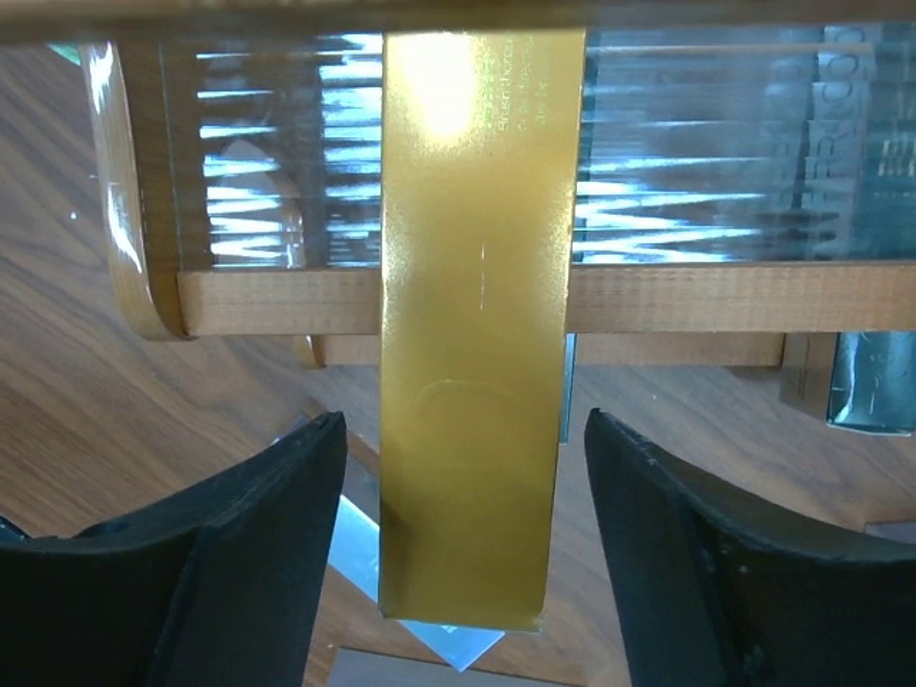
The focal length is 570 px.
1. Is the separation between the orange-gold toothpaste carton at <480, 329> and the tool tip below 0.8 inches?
No.
